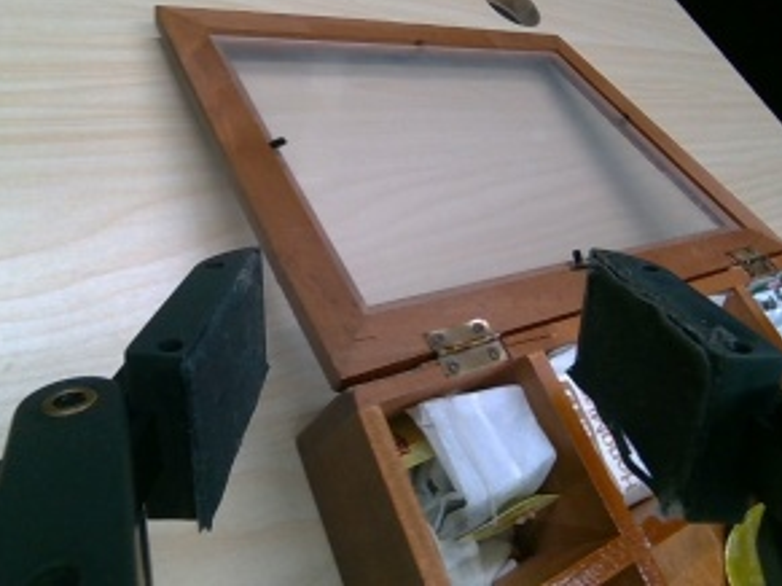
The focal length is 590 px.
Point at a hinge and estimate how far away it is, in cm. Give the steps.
Position in the image: (468, 350)
Edge pixels: (461, 326), (473, 370)
Span in the image = √((473 - 461)² + (370 - 326)²) = 46 px
Physical span ≈ 1.4 cm
Depth = focal length × physical span / span in the image = 590 × 1.4 / 46 = 18.0 cm
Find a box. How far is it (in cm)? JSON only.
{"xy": [444, 159], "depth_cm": 29.7}
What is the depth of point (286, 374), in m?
0.202
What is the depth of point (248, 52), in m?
0.271
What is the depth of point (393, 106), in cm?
30.3
